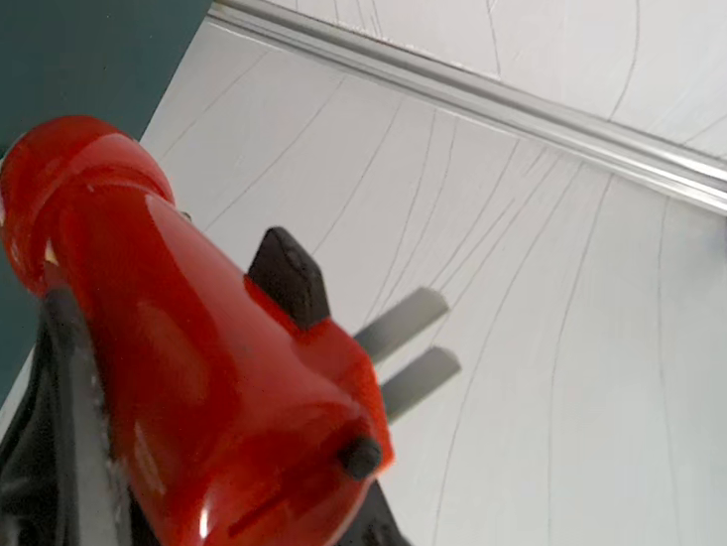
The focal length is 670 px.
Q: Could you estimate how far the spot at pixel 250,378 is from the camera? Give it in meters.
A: 0.093
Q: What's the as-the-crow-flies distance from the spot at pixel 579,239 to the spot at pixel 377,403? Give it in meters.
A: 0.646
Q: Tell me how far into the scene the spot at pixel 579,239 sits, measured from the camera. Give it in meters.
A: 0.716
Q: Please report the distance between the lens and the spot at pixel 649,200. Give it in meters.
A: 0.730
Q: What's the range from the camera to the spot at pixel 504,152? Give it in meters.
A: 0.731
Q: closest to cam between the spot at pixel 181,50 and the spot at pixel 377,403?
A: spot at pixel 377,403
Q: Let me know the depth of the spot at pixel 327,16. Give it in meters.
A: 0.707
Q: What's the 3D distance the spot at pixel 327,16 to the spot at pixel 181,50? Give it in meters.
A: 0.163
